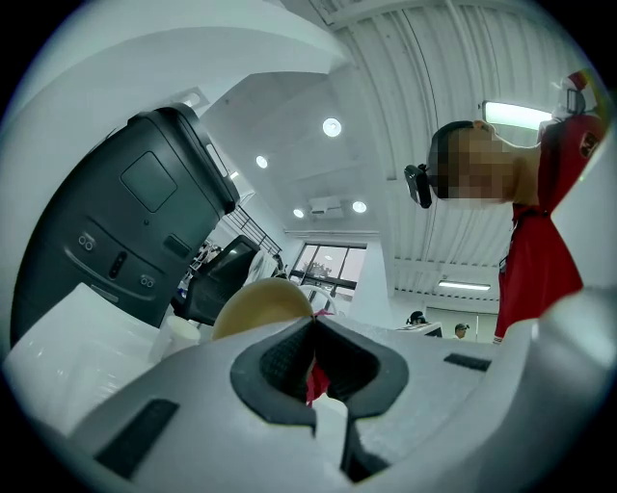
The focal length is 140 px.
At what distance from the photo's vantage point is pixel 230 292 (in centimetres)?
90.7
